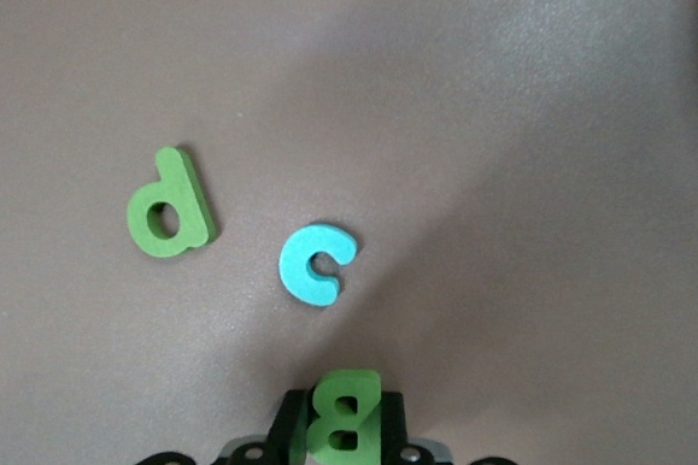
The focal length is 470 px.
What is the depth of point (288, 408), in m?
0.146
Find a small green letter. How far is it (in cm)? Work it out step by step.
Location: (177, 189)
Edge pixels: (128, 216), (201, 190)
Size in the image = √((201 - 128)² + (216 - 190)²) = 77 px
Actual size ≈ 2.5 cm
Distance = focal length × actual size / size in the image = 470 × 2.5 / 77 = 15.3 cm
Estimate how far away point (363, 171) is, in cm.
14.9
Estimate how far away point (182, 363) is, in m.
0.158
